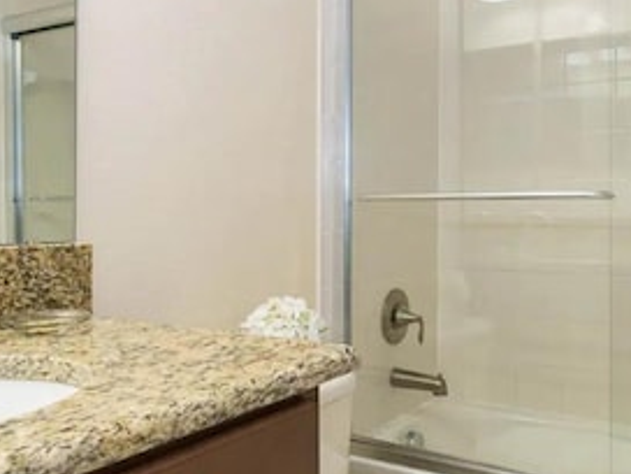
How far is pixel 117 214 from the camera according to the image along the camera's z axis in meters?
1.28

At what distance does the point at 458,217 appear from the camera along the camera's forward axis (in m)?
2.29

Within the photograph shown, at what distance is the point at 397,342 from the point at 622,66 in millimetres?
1039

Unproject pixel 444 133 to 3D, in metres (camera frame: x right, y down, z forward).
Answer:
(0.41, -0.33, 2.28)

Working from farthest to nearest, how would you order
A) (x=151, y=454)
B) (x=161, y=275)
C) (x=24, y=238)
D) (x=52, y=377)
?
(x=161, y=275) → (x=24, y=238) → (x=52, y=377) → (x=151, y=454)

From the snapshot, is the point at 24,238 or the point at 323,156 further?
the point at 323,156

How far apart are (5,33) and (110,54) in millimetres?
203

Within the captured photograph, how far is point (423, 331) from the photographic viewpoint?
88.1 inches

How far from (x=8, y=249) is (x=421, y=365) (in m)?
1.44

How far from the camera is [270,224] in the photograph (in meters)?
1.68

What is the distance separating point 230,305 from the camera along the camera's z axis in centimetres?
155

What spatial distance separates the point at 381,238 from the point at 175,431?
4.92ft

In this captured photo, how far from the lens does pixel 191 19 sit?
1448 mm

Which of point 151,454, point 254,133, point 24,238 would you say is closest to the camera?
point 151,454

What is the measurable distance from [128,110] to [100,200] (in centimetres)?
18

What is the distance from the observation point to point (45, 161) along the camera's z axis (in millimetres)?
1177

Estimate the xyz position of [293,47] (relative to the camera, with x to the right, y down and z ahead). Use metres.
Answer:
(-0.06, -0.47, 1.77)

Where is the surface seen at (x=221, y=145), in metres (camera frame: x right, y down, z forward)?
(-0.20, -0.20, 1.52)

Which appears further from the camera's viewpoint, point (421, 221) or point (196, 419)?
point (421, 221)

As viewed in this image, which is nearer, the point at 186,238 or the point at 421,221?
the point at 186,238

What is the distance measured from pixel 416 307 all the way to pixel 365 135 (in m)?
0.57

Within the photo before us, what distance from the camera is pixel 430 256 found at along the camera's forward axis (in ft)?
7.41

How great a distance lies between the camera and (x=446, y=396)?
86.9 inches
